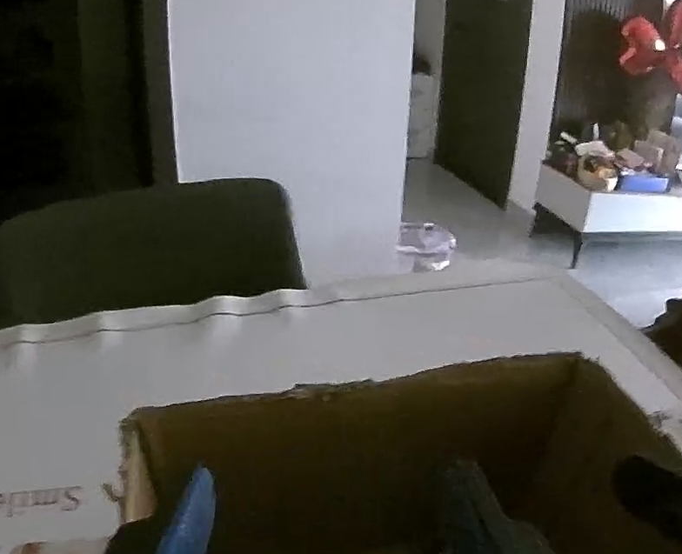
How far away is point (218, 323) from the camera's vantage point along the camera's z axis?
1.773ft

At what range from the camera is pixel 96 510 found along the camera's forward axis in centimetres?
32.6

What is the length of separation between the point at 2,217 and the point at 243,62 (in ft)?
2.608

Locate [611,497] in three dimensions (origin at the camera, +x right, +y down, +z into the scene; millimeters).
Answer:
(142, 110, 235)

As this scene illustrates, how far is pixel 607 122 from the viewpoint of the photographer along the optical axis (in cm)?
240.7

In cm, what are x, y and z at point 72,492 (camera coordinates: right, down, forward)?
(-20.1, 15.6, 33.9)

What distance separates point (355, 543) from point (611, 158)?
2.322m

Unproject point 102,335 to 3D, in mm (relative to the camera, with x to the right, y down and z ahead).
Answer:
(-247, 56, 514)

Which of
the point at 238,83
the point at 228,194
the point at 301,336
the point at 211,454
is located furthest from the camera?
the point at 238,83

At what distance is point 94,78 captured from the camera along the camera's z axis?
1.226 m

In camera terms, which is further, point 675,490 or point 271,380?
point 271,380

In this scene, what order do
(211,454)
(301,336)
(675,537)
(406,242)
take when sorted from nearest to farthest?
(675,537) < (211,454) < (301,336) < (406,242)

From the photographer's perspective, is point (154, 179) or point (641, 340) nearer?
point (641, 340)

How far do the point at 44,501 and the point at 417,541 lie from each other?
271mm

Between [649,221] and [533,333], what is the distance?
218.8 cm

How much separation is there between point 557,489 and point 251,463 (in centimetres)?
17.9

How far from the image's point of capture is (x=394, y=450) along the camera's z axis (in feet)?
0.846

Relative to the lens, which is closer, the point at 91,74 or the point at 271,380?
the point at 271,380

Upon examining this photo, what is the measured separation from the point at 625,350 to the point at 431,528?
345 millimetres

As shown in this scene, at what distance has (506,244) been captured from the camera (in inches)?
98.47

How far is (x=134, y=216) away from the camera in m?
0.571

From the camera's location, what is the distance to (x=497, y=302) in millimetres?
596

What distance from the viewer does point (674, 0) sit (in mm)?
2123
